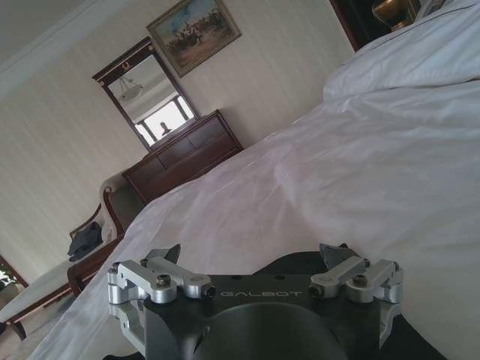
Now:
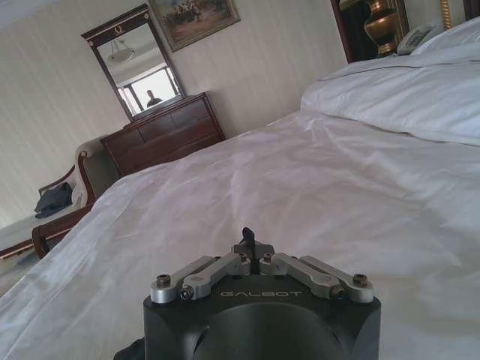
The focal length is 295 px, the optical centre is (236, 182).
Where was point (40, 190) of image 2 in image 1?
[71, 234]
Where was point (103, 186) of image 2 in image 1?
[131, 216]
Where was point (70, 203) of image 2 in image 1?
[101, 242]
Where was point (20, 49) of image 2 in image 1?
[38, 101]
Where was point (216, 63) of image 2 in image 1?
[224, 80]
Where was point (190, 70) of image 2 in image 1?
[200, 91]
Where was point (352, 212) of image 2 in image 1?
[459, 163]
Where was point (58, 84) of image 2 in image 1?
[76, 127]
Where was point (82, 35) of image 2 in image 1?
[93, 77]
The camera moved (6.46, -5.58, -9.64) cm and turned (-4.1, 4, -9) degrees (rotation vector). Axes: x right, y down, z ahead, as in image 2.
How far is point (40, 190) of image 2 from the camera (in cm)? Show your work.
In image 1: (71, 234)
Lens distortion: small
Without the rotation = (71, 234) rotated by (4.1, -4, 9) degrees = (39, 185)
Shift in y = 185 − 190 = -5 px, too small to triangulate
Depth by eye ≈ 352.6 cm
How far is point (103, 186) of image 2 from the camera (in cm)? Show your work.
In image 1: (131, 216)
Lens distortion: small
Without the rotation = (131, 216) rotated by (4.1, -4, 9) degrees = (105, 177)
Shift in y = 177 − 186 = -9 px, too small to triangulate
Depth by eye ≈ 302.6 cm
